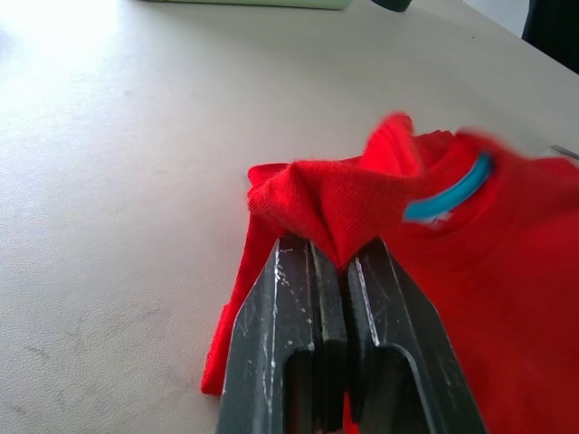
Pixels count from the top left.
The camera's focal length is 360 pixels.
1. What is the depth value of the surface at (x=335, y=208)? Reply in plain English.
The depth of the surface at (x=335, y=208) is 7.2 cm.
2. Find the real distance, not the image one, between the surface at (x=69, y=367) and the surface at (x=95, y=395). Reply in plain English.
As the crow flies, the surface at (x=69, y=367) to the surface at (x=95, y=395) is 1.2 cm.
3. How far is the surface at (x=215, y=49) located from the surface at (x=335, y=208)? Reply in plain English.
The segment joining the surface at (x=215, y=49) and the surface at (x=335, y=208) has a length of 23.2 cm.
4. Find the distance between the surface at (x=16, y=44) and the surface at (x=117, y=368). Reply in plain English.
From the surface at (x=16, y=44) to the surface at (x=117, y=368) it is 20.2 cm.
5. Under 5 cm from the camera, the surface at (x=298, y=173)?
no
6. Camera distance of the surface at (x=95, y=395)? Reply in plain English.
The z-distance from the camera to the surface at (x=95, y=395) is 9.7 cm.
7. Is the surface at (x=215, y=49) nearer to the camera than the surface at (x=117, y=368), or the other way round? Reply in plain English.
Weighing the surface at (x=117, y=368) against the surface at (x=215, y=49) for camera distance, the nearer is the surface at (x=117, y=368).
